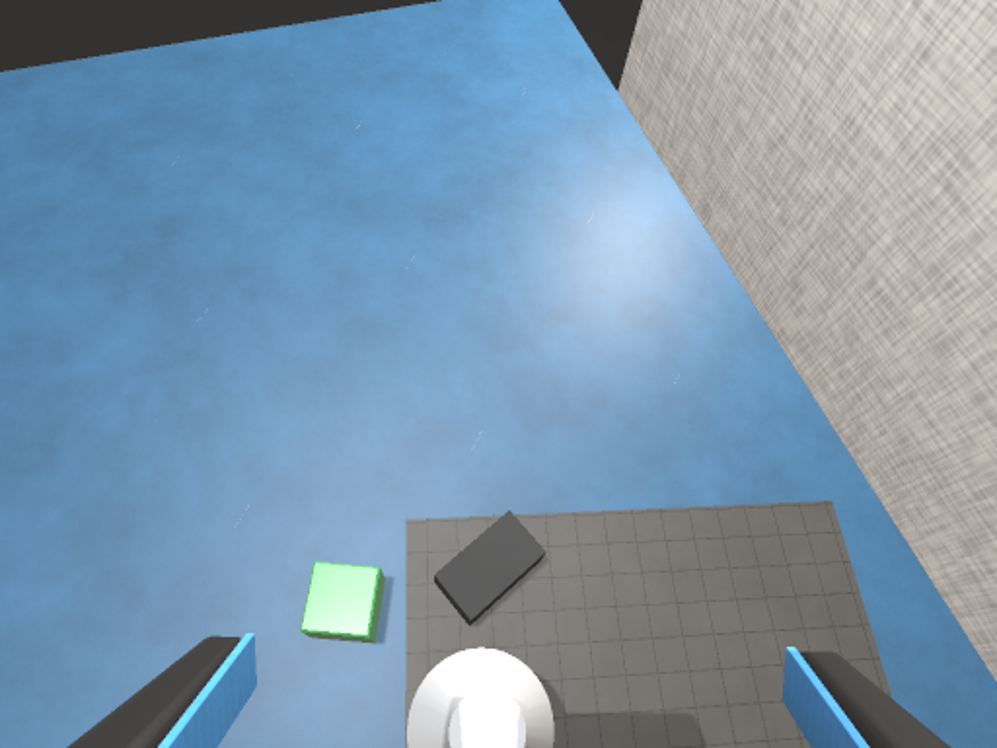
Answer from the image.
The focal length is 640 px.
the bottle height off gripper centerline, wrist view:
Down 10.8 cm.
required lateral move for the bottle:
Left.
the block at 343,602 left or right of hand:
Left.
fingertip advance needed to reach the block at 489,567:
31.9 cm.
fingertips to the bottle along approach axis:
13.8 cm.
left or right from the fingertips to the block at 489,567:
Left.
